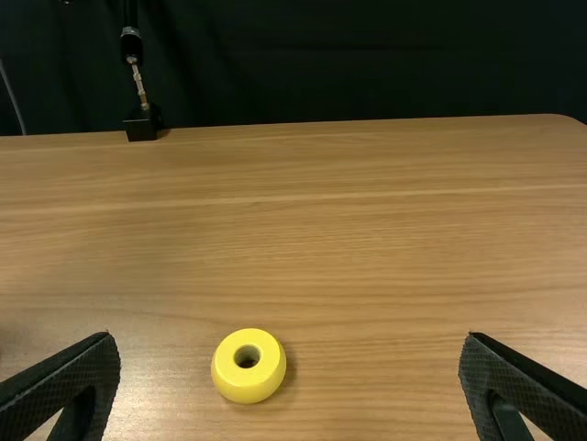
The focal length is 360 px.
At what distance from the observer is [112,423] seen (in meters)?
0.220

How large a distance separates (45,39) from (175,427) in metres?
0.723

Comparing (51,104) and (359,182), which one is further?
(51,104)

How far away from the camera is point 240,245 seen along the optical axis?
353 mm

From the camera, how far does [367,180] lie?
1.457 ft

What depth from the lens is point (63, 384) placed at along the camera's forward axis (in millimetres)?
74

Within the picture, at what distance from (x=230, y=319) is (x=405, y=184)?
0.894ft

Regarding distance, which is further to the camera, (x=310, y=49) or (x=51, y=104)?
(x=51, y=104)

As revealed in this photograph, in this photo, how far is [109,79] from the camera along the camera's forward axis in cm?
67.0

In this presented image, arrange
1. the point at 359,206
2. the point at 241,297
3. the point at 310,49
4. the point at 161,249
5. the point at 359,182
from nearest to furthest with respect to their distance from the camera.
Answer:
the point at 241,297
the point at 161,249
the point at 359,206
the point at 359,182
the point at 310,49

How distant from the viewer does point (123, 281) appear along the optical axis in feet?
1.047

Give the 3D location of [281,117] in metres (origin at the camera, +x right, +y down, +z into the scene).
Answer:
(-0.013, -0.210, 0.712)

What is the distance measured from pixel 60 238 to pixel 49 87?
0.474 metres

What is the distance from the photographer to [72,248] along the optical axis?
360 mm

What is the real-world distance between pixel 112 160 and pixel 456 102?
0.613m

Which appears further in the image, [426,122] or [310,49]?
[310,49]

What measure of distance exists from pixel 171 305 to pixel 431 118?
51.4cm

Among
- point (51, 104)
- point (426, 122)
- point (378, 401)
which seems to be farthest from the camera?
point (51, 104)

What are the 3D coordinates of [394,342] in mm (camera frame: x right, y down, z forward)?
(78, 88, 259)

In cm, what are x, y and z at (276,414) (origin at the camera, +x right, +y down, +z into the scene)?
(-0.7, 12.0, 22.1)

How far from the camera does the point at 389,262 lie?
0.325 meters

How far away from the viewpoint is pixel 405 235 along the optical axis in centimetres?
35.5

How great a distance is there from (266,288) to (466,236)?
0.671 ft
